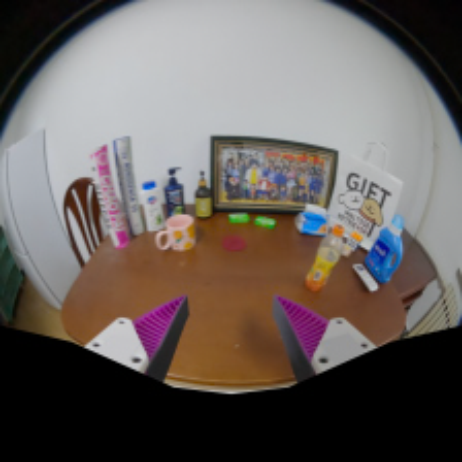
Jaw opening for the mug? A rough figure will do. Spell it out. -> Twelve centimetres
If you measured straight from the mug at (180, 234) to the bottle at (328, 250) with a ruler, what would you get? A rough figure will do. Spell it out. -> Forty-four centimetres
Work out which of the bottle at (328, 250) and the mug is closer to the camera. -> The bottle
